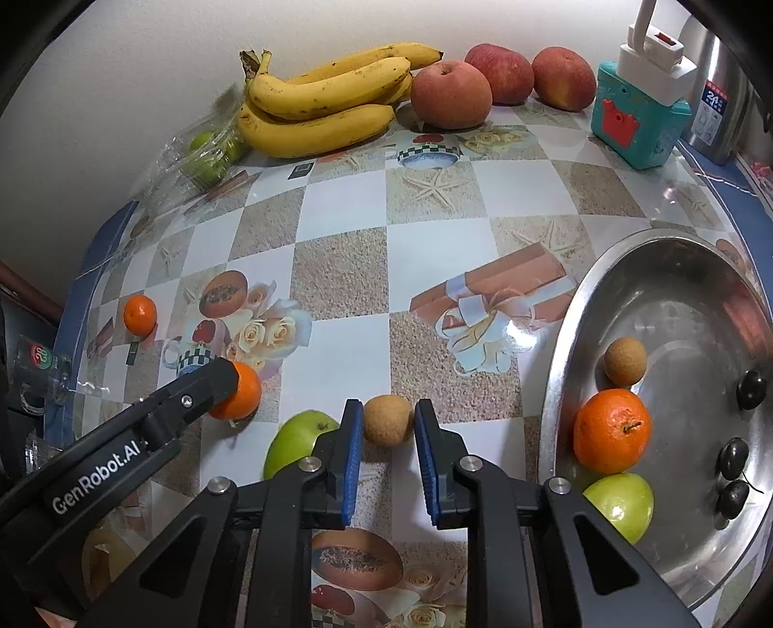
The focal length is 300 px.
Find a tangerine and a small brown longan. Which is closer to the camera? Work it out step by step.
Tangerine: pixel (611, 431), depth: about 9.0 cm
Small brown longan: pixel (388, 419), depth: about 12.4 cm
Depths: 9.0 < 12.4
Closer: tangerine
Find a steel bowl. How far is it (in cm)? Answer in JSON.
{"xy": [570, 309], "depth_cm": 11.1}
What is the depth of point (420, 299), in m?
0.163
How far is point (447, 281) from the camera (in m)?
0.163
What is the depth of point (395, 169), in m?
0.205
